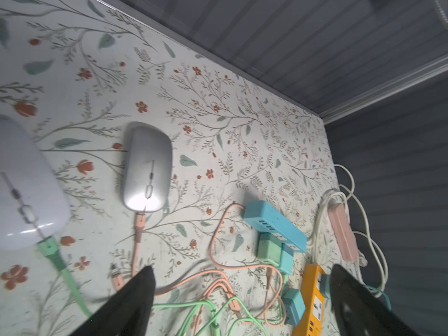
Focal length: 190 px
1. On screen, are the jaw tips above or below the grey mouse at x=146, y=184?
The jaw tips appear below the grey mouse at x=146, y=184 in the 2D image.
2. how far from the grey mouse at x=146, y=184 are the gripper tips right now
Something like 18.8 centimetres.
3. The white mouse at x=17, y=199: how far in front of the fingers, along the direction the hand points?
7.2 centimetres forward.
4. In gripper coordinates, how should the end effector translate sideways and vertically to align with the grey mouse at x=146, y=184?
The gripper should go 11.7 centimetres left and 4.0 centimetres down.
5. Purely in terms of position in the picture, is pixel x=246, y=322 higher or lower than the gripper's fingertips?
Pixel x=246, y=322 is lower in the picture.
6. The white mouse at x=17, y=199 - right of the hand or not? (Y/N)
N
